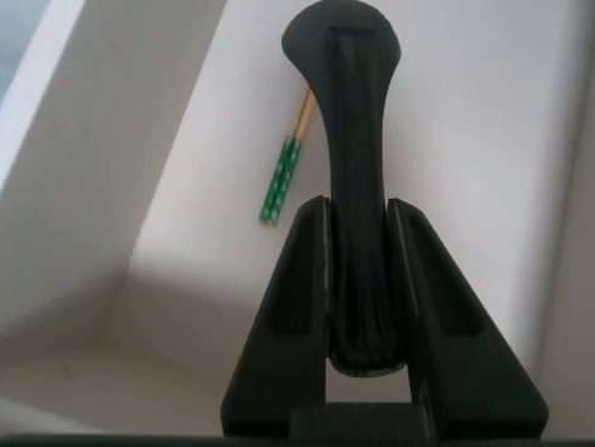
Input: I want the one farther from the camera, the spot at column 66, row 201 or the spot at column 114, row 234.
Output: The spot at column 114, row 234.
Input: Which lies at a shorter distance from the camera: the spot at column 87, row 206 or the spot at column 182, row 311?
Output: The spot at column 87, row 206.
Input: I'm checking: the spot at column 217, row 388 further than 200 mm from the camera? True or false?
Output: True.
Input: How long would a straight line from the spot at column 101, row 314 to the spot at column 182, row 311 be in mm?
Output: 57 mm.
